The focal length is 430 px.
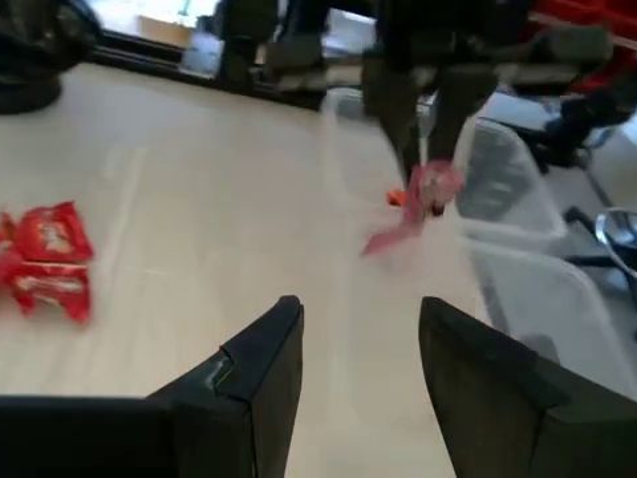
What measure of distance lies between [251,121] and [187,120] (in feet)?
0.309

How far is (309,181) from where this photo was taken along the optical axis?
23.91 inches

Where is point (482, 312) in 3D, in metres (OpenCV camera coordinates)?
(0.208, 0.094, 0.548)

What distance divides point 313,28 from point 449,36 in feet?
2.845

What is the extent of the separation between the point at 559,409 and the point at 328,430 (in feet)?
1.259

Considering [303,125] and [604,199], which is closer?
[303,125]

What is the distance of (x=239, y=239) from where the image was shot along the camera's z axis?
512 millimetres

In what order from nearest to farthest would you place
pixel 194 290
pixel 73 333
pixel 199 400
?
pixel 199 400 → pixel 73 333 → pixel 194 290

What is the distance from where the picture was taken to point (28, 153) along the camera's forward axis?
0.503 metres

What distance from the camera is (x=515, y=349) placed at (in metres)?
0.076

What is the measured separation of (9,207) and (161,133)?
0.685ft

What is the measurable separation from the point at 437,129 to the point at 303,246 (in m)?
0.309

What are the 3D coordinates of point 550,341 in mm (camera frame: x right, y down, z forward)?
(255, 113, 475)

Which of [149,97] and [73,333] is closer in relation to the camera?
[73,333]

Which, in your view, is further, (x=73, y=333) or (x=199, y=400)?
(x=73, y=333)

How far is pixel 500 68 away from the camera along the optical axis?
240 mm

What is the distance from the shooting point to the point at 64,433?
0.113 ft

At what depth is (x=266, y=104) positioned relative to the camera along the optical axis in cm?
69.1

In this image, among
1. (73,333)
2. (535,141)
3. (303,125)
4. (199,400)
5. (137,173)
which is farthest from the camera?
(535,141)

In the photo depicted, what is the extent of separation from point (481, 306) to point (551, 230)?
0.466 feet

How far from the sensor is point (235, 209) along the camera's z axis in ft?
1.767

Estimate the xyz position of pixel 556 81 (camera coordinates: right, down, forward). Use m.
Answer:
(0.137, -0.090, 0.248)

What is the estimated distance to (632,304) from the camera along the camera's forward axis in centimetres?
189.9
